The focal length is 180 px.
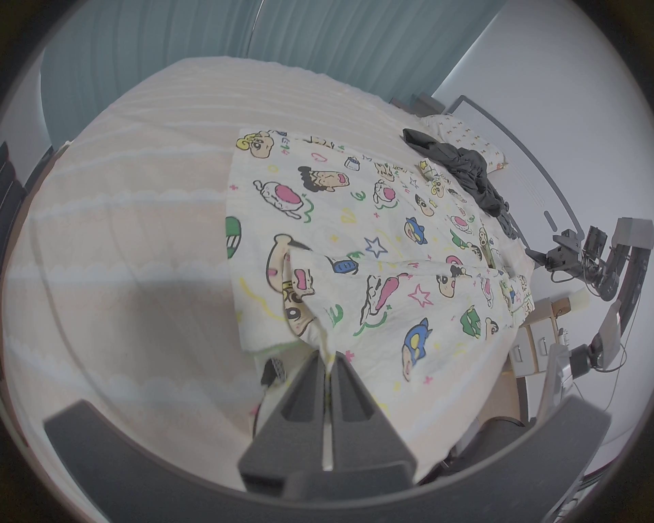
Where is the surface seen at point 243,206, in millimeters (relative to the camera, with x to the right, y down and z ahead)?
(-70, -47, 139)

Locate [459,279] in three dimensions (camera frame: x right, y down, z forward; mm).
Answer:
(152, 20, 170)

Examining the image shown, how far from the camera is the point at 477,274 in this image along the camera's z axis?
7.66 inches

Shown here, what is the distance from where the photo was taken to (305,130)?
0.251m

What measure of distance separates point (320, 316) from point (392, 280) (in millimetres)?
68

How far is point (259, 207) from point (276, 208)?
0.016m

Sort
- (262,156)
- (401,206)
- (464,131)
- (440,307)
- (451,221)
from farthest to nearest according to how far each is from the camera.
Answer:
(464,131)
(451,221)
(401,206)
(262,156)
(440,307)

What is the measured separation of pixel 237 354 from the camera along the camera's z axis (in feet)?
0.304

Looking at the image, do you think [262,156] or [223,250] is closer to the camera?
[223,250]

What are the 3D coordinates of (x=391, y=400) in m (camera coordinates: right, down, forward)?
(0.046, 0.098, 0.100)

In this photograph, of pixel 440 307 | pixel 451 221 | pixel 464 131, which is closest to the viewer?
pixel 440 307

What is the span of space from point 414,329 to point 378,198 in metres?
0.163

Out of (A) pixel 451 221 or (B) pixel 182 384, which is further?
(A) pixel 451 221

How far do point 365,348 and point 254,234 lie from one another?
115 mm

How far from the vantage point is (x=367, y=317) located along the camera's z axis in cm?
11.3

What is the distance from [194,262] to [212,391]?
3.35 inches

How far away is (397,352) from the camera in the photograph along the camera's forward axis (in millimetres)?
109

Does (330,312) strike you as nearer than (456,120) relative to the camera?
Yes

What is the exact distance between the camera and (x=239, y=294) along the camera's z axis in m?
0.108

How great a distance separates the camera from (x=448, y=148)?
1.592ft

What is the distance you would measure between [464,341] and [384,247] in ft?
0.431

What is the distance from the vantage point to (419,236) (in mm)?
219

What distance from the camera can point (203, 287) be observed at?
102 millimetres
